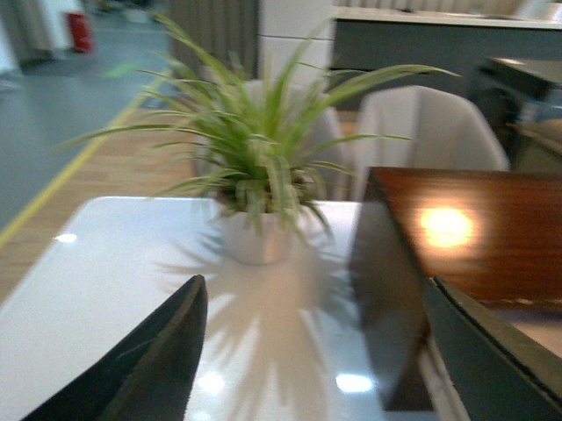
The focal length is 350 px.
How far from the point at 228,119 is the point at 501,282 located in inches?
15.50

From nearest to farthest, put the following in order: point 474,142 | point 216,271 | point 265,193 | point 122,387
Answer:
point 122,387
point 265,193
point 216,271
point 474,142

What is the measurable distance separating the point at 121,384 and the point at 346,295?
1.833 ft

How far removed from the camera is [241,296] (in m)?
0.578

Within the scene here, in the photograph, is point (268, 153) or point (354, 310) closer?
point (268, 153)

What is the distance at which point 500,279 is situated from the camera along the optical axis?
0.337 meters

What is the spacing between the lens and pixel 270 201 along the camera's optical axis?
53.7 cm

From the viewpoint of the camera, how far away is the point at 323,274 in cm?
62.9

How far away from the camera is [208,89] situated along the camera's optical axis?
0.531m

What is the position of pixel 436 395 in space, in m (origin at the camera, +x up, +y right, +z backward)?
(-0.166, 0.144, -0.319)

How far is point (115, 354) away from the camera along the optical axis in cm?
6.8

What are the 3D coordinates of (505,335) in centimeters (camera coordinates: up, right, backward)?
(-2.6, 4.8, -7.4)

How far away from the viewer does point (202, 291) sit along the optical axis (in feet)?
0.308

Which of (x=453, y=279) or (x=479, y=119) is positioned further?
(x=479, y=119)

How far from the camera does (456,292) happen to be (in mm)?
89

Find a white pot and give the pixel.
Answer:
(255, 242)

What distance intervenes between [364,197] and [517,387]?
47.5 cm

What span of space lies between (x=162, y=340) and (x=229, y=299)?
51.5 cm
